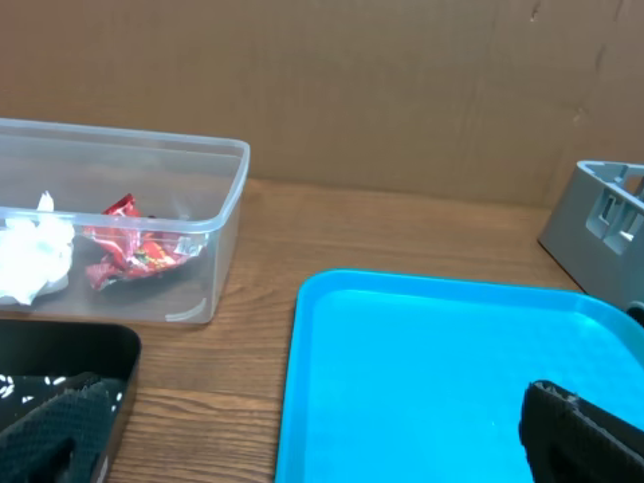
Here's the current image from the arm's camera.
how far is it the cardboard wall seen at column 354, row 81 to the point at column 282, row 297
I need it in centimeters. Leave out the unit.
30.9
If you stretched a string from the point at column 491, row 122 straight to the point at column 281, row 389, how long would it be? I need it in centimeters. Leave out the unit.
45.6
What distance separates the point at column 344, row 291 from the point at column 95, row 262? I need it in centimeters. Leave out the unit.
20.4
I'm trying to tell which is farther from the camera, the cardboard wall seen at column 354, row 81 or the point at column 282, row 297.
cardboard wall seen at column 354, row 81
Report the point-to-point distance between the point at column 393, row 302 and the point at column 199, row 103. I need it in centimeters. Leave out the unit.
36.8
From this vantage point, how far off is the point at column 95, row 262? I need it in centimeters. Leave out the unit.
30.7
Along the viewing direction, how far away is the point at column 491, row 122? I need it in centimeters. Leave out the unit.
57.7
